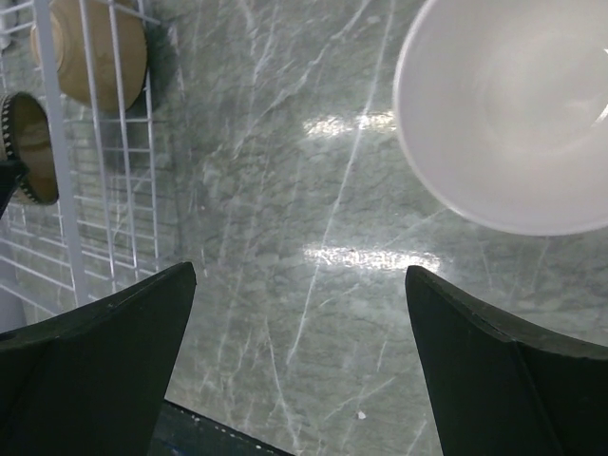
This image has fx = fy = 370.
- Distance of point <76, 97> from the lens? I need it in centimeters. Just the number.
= 34.6
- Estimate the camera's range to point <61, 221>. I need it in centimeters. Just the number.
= 54.2
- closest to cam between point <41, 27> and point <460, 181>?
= point <460, 181>
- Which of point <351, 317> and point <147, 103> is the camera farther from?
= point <147, 103>
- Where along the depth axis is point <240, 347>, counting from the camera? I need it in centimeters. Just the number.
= 38.8
